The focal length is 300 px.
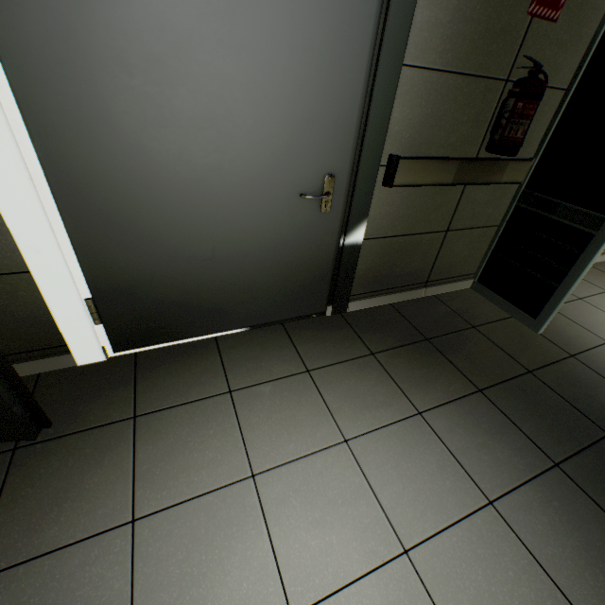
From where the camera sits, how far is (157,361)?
1906 mm

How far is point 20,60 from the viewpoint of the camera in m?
1.06

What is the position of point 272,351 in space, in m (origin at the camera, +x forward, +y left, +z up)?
(2.07, 0.20, -0.33)

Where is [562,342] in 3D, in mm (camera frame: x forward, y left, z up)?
(2445, -2105, -325)

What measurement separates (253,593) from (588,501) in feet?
5.27

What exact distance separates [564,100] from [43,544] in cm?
375

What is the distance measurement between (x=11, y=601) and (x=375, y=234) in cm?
242

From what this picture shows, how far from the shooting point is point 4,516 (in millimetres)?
1207

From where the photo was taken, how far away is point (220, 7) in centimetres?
118

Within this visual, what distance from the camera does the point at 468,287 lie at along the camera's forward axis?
9.89ft

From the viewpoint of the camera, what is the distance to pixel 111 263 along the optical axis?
61.7 inches

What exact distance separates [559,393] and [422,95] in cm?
207

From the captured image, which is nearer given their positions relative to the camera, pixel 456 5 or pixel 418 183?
pixel 456 5

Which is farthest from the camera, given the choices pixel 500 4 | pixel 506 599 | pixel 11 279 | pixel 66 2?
pixel 500 4

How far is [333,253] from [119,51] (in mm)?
1453

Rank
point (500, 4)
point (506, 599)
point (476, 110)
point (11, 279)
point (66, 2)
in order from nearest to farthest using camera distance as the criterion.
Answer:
point (66, 2), point (506, 599), point (11, 279), point (500, 4), point (476, 110)

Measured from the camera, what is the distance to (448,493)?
1.43m

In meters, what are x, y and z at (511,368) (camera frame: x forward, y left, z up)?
(2.15, -1.49, -0.47)

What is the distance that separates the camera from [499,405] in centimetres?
188

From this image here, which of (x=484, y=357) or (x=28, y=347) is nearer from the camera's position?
(x=28, y=347)

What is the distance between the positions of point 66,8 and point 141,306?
1275 millimetres

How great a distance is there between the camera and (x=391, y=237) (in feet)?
7.38

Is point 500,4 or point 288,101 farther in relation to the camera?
point 500,4
